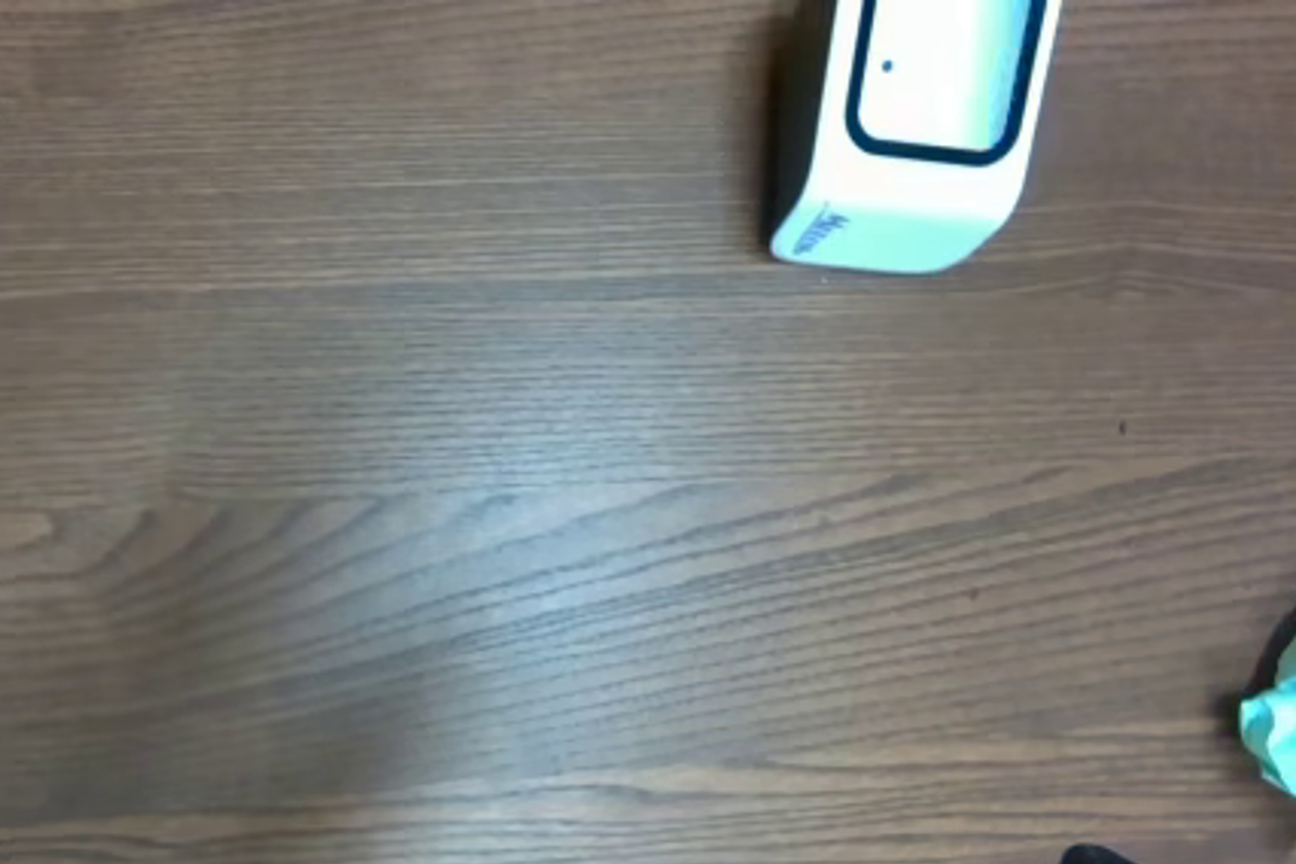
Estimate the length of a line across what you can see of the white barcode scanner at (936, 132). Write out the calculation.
Actual span ~ 9.7 cm
Edges: (780, 117), (1028, 142)
Span in the image = sqrt((1028 - 780)**2 + (142 - 117)**2) = 249 px
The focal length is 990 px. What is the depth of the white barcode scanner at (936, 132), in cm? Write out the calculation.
Depth = focal length * actual span / span in the image = 990 * 9.7 / 249 = 38.6 cm
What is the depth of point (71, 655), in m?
0.40
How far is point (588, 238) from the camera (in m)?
0.43
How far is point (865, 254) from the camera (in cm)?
42.8
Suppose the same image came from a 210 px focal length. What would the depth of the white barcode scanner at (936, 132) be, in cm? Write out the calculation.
Depth = focal length * actual span / span in the image = 210 * 9.7 / 249 = 8.2 cm
